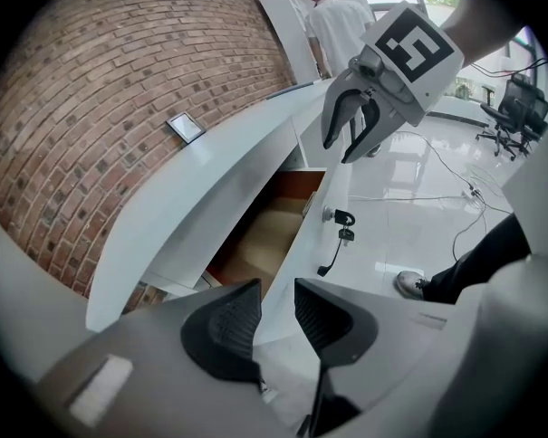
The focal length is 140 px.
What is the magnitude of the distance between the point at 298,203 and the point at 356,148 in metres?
0.224

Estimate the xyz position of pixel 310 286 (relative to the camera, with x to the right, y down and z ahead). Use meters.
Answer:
(0.024, 0.046, 0.086)

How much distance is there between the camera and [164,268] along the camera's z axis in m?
0.102

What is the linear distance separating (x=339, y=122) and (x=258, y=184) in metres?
0.141

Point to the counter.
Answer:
[210, 164]

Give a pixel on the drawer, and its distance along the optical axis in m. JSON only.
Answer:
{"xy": [270, 234], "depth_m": 0.339}

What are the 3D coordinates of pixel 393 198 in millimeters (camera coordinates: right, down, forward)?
(768, -126, 707)

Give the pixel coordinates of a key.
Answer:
[344, 217]

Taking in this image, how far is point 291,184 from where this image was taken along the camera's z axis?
0.341 metres

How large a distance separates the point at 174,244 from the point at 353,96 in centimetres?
25.4

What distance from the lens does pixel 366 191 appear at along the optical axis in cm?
82.5

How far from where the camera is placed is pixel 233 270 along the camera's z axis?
1.022ft

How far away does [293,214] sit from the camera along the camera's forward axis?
35.0 centimetres

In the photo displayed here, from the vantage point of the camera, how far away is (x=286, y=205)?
37.7 cm

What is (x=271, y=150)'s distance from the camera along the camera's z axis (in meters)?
0.194

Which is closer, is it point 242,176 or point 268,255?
point 242,176

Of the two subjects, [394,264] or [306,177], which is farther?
[394,264]

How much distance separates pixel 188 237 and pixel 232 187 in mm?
71

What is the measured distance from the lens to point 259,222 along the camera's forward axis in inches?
14.88

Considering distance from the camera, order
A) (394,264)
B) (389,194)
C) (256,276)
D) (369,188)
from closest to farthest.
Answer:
(256,276) → (394,264) → (389,194) → (369,188)
